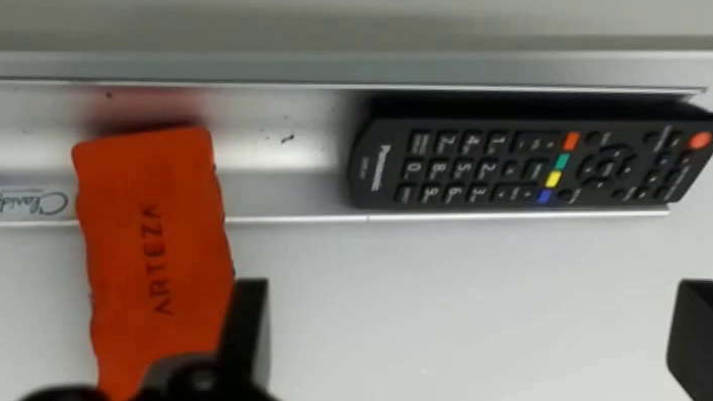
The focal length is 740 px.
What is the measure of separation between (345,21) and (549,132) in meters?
0.094

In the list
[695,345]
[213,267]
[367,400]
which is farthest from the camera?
[367,400]

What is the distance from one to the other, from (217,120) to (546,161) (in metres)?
0.139

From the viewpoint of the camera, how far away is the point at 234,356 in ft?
0.403

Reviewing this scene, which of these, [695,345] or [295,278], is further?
[295,278]

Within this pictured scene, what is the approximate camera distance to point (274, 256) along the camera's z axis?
32.8cm

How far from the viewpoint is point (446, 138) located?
0.982ft

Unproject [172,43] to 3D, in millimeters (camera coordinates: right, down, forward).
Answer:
(-76, -65, 306)

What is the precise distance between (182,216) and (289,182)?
0.072 metres

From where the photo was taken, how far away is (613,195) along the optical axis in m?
0.344

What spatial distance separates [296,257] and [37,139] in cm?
11.9

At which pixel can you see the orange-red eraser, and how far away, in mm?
(155,241), 258 mm

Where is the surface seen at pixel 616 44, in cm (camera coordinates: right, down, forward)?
(11.3, -6.8, 33.1)

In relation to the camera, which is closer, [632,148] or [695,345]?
[695,345]

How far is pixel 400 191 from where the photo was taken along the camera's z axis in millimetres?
320

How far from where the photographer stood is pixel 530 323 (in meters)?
0.366

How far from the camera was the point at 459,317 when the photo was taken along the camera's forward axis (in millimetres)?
356

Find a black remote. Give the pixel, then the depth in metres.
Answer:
(536, 159), 0.317 metres

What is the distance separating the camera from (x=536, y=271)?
0.363 m
